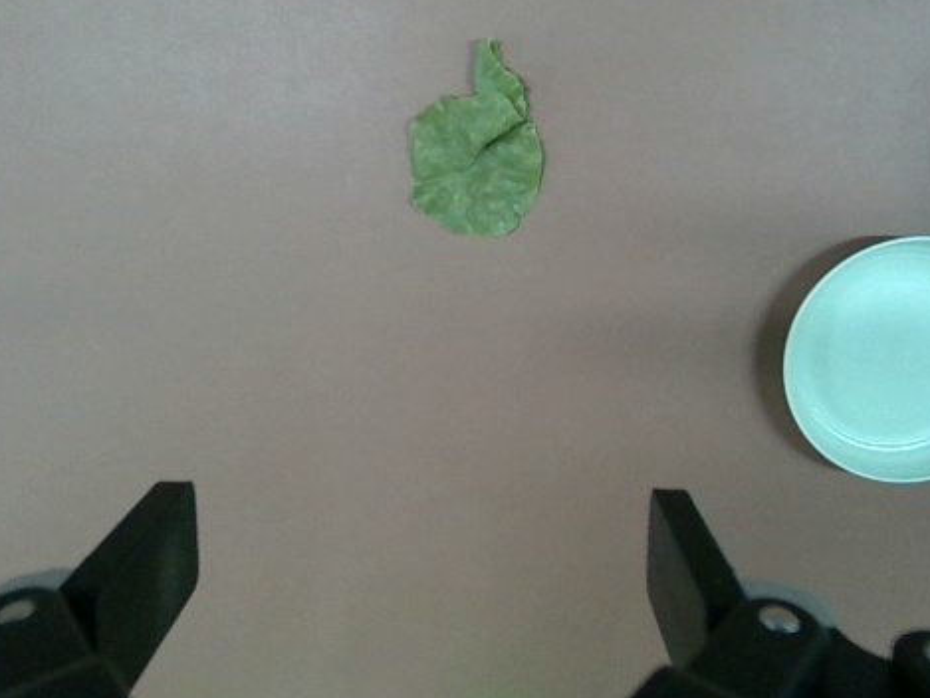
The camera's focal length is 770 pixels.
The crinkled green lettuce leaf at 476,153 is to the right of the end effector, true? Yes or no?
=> Yes
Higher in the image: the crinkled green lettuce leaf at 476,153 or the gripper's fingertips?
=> The crinkled green lettuce leaf at 476,153.
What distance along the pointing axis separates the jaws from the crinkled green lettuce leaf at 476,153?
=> About 440mm.
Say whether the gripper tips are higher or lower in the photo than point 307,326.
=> Lower.
